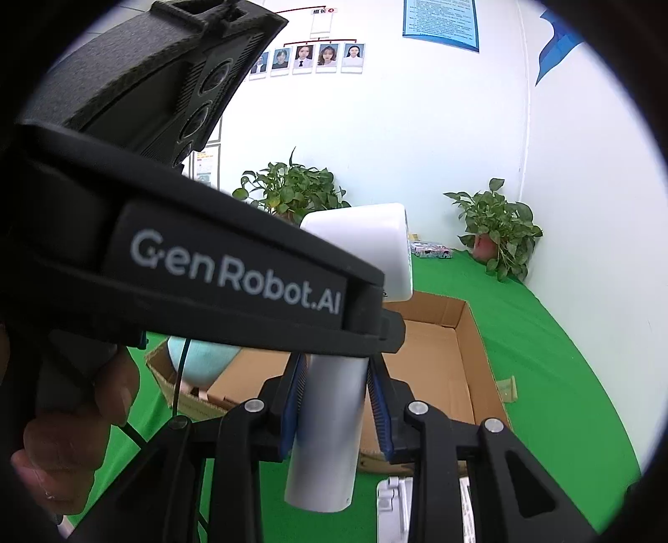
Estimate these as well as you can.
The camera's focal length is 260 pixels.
So how far away from us is the point at (504, 328) in this picture? (in centimetres) Roughly is fine. Reply in plain English.
Answer: 55 centimetres or so.
How far apart, point to point, are the point at (230, 360) and the point at (308, 128)? (in centimetres) Roughly is fine. Reply in plain English.
Answer: About 120 centimetres apart.
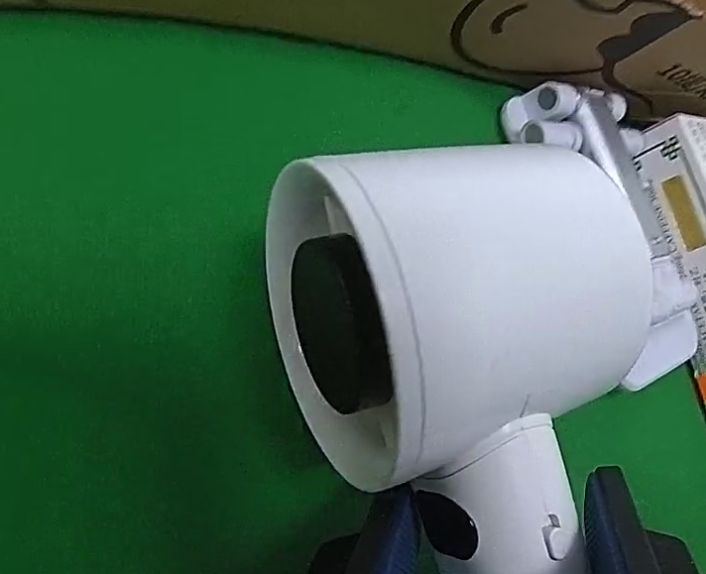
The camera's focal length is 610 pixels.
So how far away from us is the point at (628, 57) in this picture? (in centimetres) Roughly is fine. Reply in plain English.
Answer: 19 centimetres or so.
How far apart, point to point, are the point at (386, 502) and the point at (628, 57)? (in centimetres) Roughly is fine. Reply in plain English.
Answer: About 17 centimetres apart.
